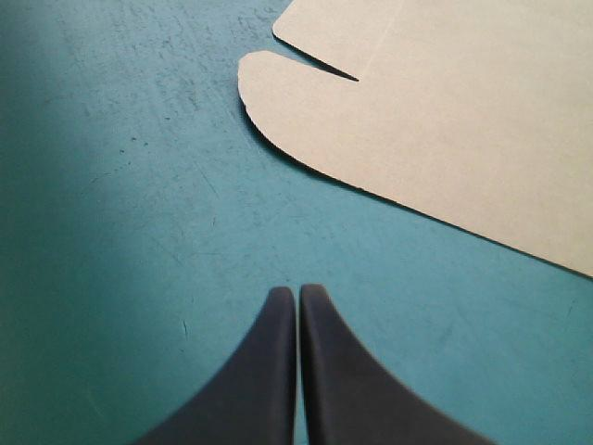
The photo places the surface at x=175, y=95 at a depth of 36.3 cm.
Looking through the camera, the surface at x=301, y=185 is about 31.6 cm away.
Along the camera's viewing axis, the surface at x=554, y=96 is 38.2 cm out.
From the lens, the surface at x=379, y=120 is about 35.6 cm away.
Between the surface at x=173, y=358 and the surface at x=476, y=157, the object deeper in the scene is the surface at x=476, y=157.
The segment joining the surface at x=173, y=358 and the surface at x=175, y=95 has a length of 20.7 cm.
